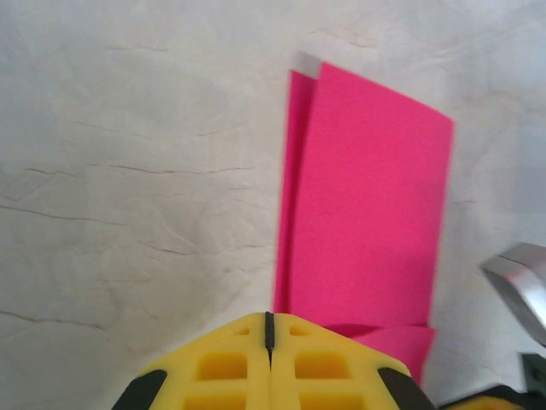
**Question:** How far off is the point at <234, 330> from whoever took this picture, in centimetres?
**Answer:** Approx. 8.0 centimeters

**Question:** Could you estimate how far the point at <119, 338> is from the camera, in centimetres?
**Answer:** Approx. 8.8 centimeters

**Question:** Is the point at <340, 350> more distant from the camera than 10 centimeters?
**Answer:** Nope

**Question:** Of the point at <194, 102> and the point at <307, 46>, which is a longer way from the camera?
**Answer:** The point at <307, 46>

